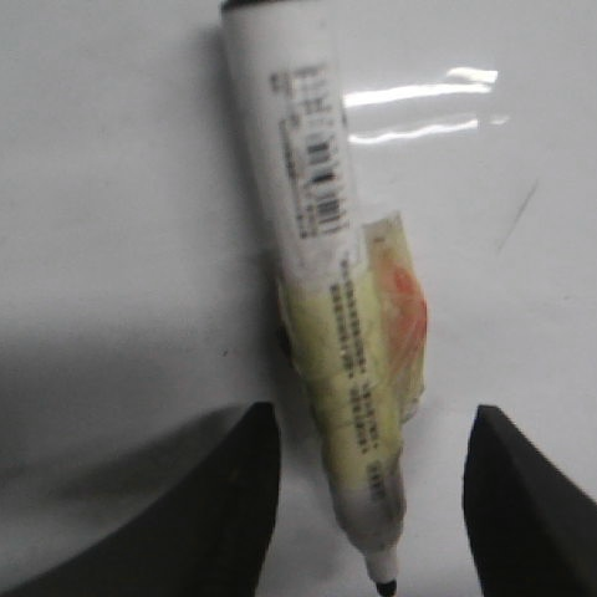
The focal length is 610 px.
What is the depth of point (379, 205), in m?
0.124
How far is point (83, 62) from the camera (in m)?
0.104
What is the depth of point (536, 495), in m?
0.083
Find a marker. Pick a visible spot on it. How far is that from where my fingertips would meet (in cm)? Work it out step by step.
Where the fingertips would meet: at (375, 448), depth ~ 11.6 cm
Marker: at (279, 40), depth ~ 8.5 cm
Forward = object depth - fingertip depth = 8.5 - 11.6 = -3.1 cm
Right of the fingertips ~ -1.3 cm
Down from the fingertips ~ -6.5 cm
Total distance = sqrt(forward**2 + right**2 + down**2) = sqrt((-3.1)**2 + (-1.3)**2 + (-6.5)**2) = 7.3 cm
